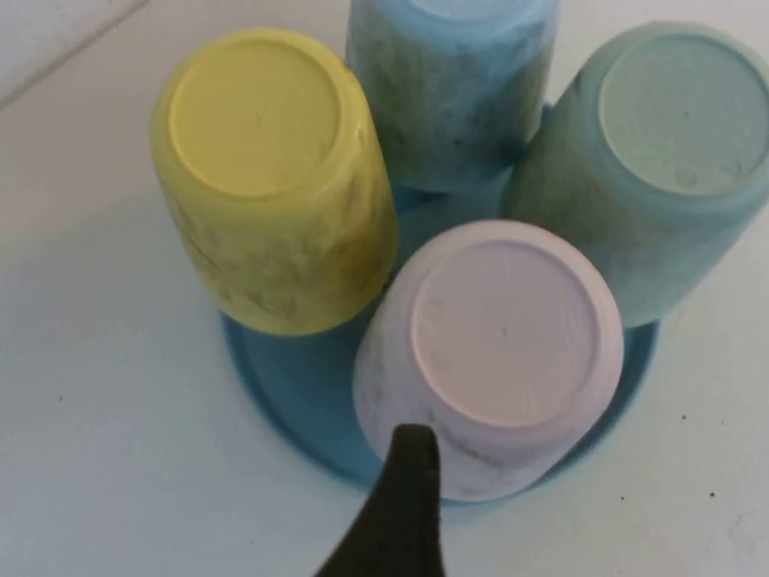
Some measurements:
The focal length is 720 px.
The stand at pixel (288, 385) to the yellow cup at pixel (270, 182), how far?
16.6 centimetres

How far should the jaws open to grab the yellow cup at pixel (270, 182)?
6.0 centimetres

